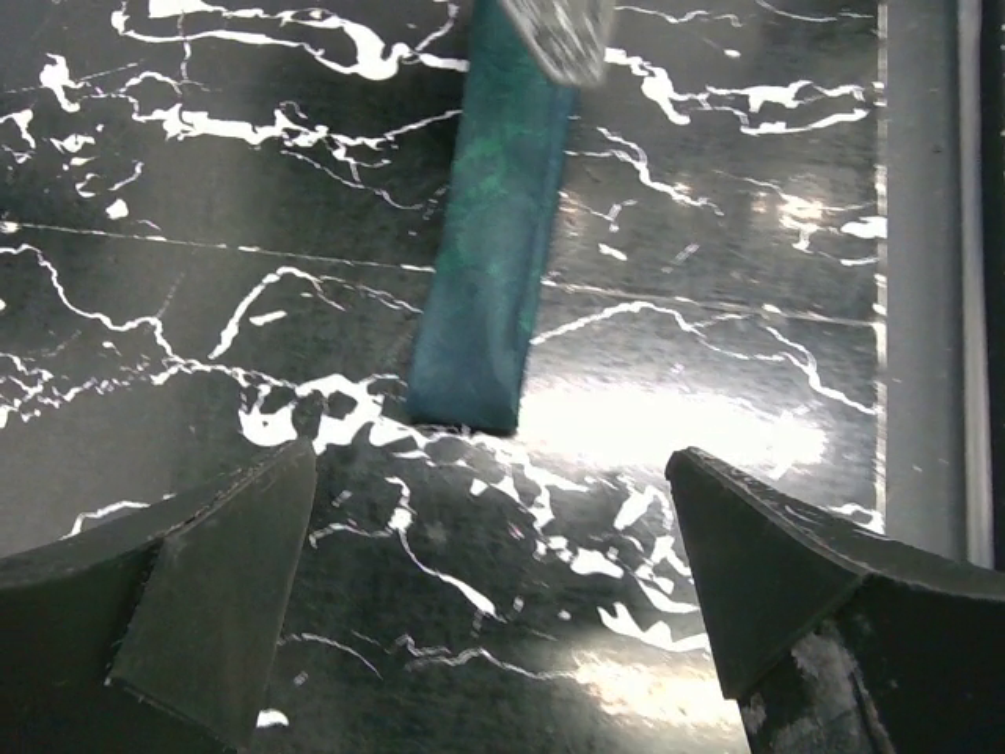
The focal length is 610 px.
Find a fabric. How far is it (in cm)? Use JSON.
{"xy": [468, 360], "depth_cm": 16.6}
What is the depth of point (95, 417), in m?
0.192
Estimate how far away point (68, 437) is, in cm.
19.1
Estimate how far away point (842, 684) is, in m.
0.080
